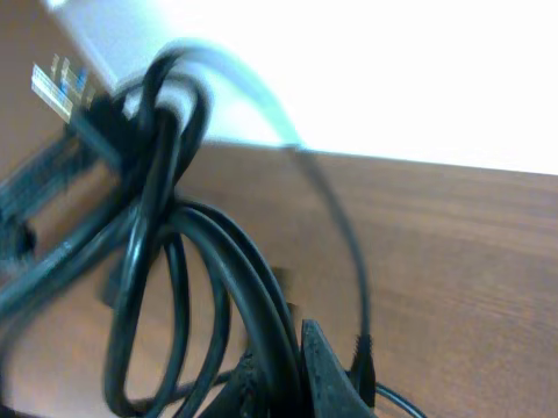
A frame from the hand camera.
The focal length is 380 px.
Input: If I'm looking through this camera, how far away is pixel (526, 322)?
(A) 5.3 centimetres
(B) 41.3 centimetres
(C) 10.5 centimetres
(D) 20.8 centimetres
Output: (B)
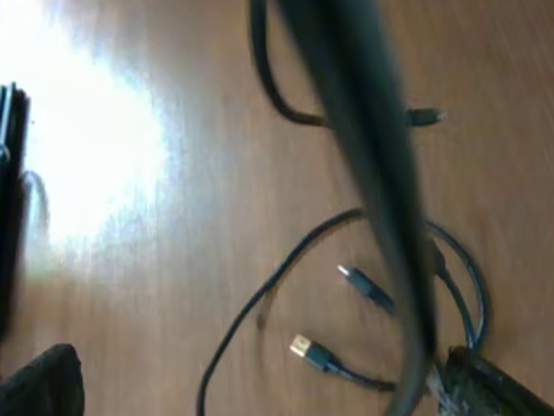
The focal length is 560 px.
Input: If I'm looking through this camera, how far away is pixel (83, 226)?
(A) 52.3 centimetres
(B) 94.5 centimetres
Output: (A)
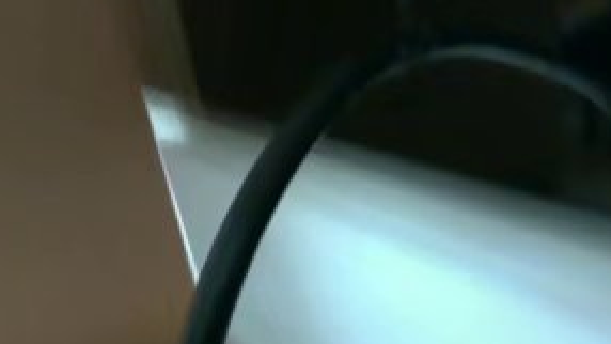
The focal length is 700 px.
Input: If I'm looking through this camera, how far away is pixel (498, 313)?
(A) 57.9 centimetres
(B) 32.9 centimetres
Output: (A)
